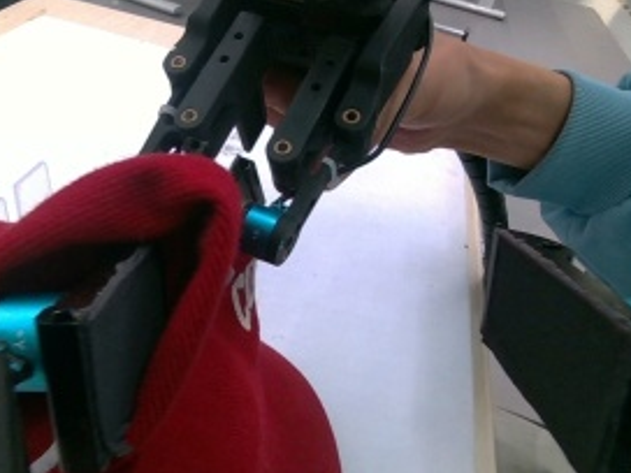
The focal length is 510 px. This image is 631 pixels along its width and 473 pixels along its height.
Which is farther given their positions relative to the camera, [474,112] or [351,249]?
[351,249]

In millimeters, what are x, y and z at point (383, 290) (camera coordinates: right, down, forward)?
(48, 39, 364)

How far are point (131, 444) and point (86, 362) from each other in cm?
2.1

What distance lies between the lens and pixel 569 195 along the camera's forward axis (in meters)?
0.28

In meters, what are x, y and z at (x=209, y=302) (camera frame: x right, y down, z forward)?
(-0.018, 0.011, 0.086)

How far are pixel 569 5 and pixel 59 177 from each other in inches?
160.38

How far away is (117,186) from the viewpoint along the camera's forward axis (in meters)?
0.08

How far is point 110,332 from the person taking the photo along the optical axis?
0.07 m

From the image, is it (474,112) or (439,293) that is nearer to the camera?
(474,112)

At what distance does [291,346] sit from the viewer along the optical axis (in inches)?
12.23

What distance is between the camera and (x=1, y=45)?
0.50m

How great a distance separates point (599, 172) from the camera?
0.879 ft

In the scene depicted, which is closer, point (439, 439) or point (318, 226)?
point (439, 439)

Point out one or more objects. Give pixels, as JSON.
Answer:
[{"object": "cap", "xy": [189, 420]}]

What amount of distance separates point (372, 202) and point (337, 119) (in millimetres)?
290

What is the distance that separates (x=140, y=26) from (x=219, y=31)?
53.9 cm

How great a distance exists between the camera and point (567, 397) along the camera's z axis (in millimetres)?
81

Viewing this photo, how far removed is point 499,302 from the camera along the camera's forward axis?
0.333ft
